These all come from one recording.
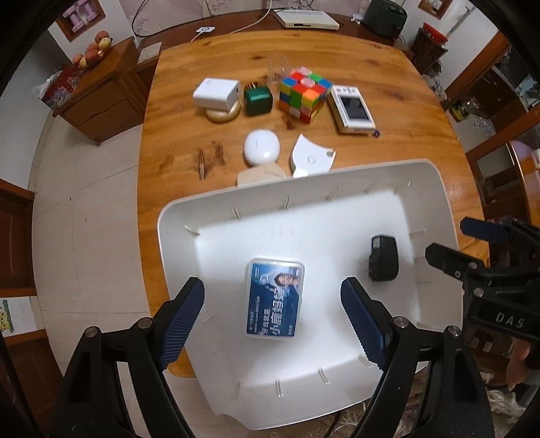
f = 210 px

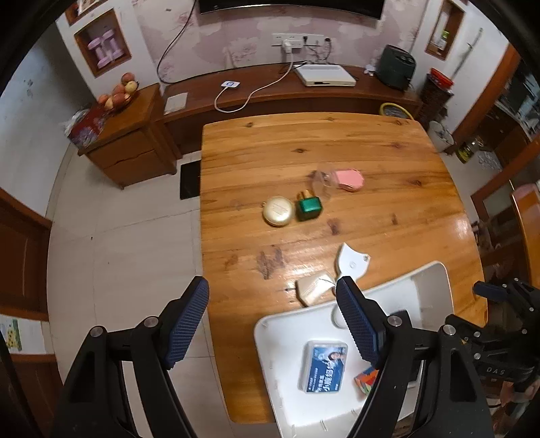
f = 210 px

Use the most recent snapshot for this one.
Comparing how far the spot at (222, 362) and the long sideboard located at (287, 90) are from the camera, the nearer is the spot at (222, 362).
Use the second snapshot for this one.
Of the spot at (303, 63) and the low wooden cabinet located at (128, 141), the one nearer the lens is the low wooden cabinet located at (128, 141).
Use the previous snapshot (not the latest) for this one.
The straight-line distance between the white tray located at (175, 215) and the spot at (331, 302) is 20.1 cm.
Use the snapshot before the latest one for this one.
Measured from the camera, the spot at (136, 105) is 80.7 cm away.
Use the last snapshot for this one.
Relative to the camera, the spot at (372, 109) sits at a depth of 106.7 cm.
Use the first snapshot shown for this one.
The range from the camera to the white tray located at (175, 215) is 17.7 cm.
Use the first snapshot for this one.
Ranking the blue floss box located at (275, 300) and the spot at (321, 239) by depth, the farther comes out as the spot at (321, 239).
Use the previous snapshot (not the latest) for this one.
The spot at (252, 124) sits 27.1 cm from the camera.
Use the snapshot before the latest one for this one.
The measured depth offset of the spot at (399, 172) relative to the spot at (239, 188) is 4.1 cm.
